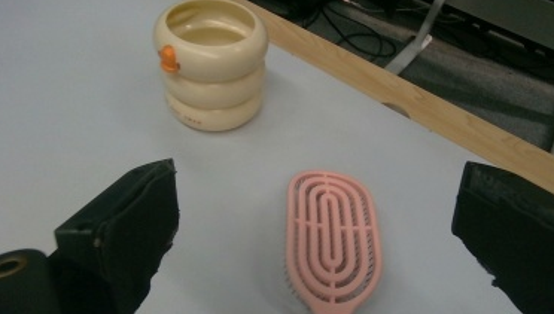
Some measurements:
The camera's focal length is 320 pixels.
The depth of the surface at (297, 235) is 0.246m.
The depth of the surface at (99, 23) is 0.429m.
The depth of the surface at (125, 5) is 0.462m.
The depth of the surface at (407, 273) is 0.269m.
The depth of the surface at (341, 237) is 0.255m.
